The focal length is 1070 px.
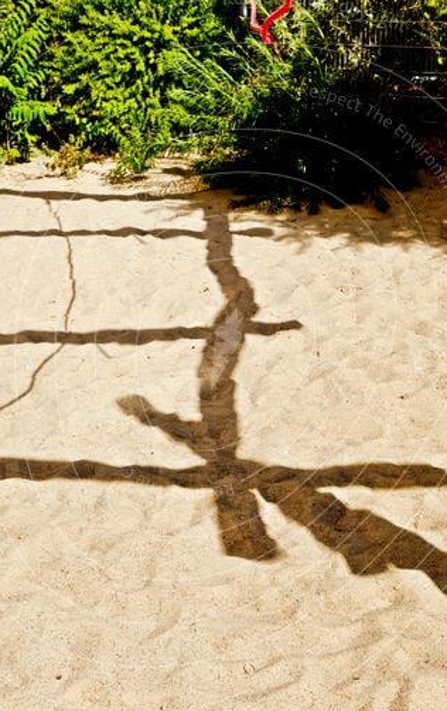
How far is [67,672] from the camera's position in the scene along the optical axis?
11.5ft

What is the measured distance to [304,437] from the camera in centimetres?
511

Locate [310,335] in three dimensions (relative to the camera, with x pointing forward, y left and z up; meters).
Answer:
(6.26, -0.51, 0.11)

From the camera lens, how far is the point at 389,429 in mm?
5158

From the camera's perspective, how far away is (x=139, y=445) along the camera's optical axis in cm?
509

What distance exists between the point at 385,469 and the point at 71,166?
5.75 m

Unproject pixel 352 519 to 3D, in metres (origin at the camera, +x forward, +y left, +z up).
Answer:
(4.41, -0.53, -0.68)

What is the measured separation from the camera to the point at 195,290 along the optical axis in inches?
271

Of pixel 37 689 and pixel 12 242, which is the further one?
pixel 12 242

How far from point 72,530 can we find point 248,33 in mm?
7190

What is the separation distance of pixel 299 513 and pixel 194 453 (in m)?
0.75

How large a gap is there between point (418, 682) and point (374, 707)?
19 centimetres

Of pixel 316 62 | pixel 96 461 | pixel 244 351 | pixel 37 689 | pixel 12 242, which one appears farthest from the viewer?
pixel 316 62

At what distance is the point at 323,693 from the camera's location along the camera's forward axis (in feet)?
11.1

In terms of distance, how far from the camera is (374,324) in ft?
21.0

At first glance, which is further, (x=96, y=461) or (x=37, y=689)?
(x=96, y=461)

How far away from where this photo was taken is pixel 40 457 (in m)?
4.94

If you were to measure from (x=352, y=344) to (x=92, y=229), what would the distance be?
2.66m

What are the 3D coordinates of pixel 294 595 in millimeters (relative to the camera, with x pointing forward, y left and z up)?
(3924, -263, -886)

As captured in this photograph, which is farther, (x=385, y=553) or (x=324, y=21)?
(x=324, y=21)

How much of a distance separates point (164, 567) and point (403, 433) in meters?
1.54

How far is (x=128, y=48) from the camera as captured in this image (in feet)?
32.1

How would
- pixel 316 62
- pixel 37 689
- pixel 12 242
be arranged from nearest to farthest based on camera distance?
pixel 37 689 → pixel 12 242 → pixel 316 62
